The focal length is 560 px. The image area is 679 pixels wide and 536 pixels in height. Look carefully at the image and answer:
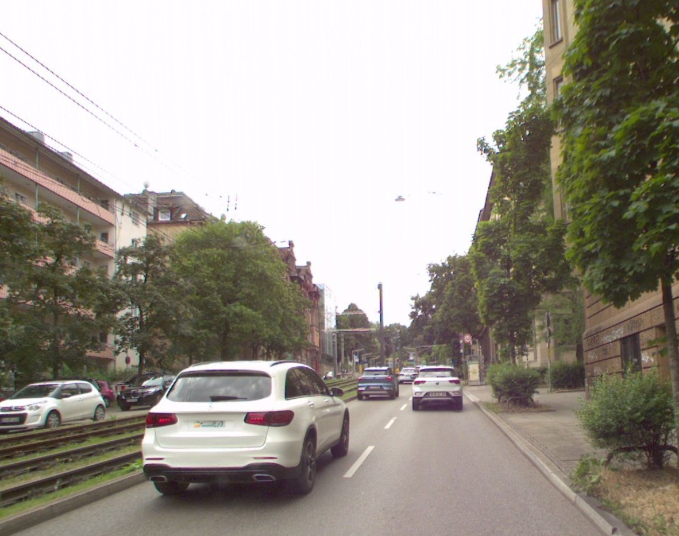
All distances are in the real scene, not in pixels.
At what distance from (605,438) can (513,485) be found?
147 centimetres

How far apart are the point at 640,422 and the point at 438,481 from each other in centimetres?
269

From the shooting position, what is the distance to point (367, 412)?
1821 centimetres

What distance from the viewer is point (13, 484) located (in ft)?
27.7

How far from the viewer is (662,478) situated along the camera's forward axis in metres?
5.10

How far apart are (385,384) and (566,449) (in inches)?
675

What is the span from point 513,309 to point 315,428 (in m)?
10.8

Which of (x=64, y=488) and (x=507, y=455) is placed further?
(x=507, y=455)

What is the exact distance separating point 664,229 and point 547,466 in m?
3.92

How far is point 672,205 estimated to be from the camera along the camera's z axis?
427cm

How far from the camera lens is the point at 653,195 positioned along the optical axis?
439 centimetres

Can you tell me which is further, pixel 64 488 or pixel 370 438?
pixel 370 438

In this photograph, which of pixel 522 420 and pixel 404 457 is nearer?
pixel 404 457

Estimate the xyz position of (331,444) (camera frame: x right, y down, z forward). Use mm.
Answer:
(-98, 2681, 8382)

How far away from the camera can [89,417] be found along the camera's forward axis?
19.2m

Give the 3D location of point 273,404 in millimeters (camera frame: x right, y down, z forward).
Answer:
(-671, 1447, 5962)

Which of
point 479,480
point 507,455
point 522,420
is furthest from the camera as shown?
point 522,420

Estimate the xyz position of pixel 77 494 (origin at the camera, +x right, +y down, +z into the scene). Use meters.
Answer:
(-2.89, 2.55, 6.51)

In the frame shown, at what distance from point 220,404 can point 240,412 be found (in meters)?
0.21

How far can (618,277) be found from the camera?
5085 mm

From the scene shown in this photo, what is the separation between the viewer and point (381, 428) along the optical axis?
43.5 feet

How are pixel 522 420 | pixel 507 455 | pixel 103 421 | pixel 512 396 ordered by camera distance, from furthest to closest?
pixel 103 421, pixel 512 396, pixel 522 420, pixel 507 455

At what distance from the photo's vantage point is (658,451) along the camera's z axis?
5425 mm
